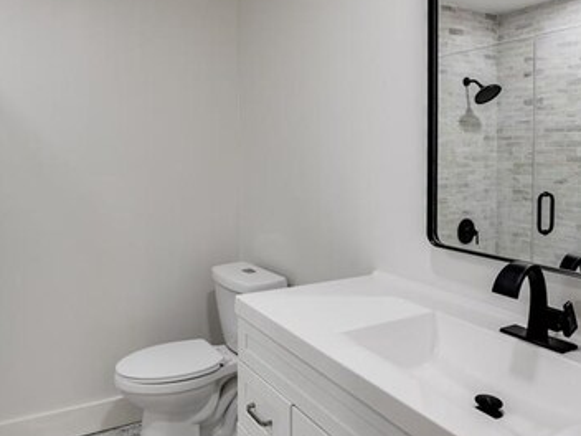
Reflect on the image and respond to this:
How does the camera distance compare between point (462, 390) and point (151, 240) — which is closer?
point (462, 390)

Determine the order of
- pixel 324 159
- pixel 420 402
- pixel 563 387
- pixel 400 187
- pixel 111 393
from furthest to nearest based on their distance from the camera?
pixel 111 393 > pixel 324 159 > pixel 400 187 > pixel 563 387 > pixel 420 402

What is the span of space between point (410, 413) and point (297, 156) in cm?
147

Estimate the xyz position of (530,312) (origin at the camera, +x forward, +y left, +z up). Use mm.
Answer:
(1305, -568, -220)

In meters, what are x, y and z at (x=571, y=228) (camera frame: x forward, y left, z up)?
(1.32, -0.68, -0.02)

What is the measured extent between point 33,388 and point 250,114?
5.68ft

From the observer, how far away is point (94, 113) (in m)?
2.36

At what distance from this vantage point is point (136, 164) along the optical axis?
8.20 ft

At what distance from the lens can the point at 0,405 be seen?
89.1 inches

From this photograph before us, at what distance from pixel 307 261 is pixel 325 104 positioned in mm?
702

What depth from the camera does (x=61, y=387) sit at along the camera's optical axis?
2412 millimetres

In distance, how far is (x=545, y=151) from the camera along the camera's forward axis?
4.45ft

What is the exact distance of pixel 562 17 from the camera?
1.27 meters

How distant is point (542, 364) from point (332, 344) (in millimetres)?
467

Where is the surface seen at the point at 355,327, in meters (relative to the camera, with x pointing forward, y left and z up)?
(1.39, -0.16, -0.28)

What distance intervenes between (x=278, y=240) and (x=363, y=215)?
2.16ft

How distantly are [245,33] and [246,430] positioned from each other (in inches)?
77.8

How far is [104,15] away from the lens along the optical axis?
2325mm

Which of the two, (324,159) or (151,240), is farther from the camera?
(151,240)

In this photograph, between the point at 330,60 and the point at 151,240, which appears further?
the point at 151,240

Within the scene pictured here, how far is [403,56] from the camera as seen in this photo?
1.72 meters

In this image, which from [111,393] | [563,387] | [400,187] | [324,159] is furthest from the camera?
[111,393]

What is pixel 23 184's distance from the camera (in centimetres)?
222
